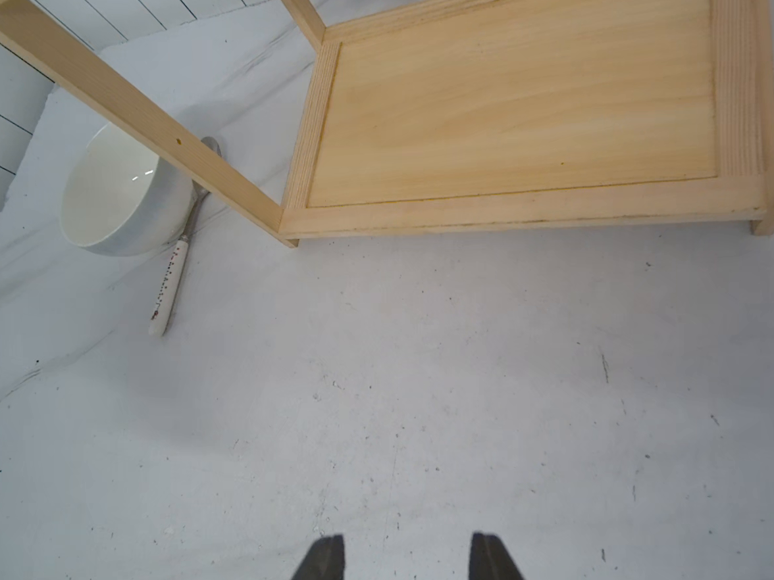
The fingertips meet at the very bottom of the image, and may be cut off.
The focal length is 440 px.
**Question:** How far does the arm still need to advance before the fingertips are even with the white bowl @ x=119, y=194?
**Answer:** Approx. 0.345 metres.

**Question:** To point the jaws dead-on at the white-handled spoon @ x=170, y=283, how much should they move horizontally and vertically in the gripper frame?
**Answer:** It's 0.210 metres to the left and 0.066 metres down.

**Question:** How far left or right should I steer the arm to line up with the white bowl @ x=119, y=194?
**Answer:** Something like 0.269 metres to the left.

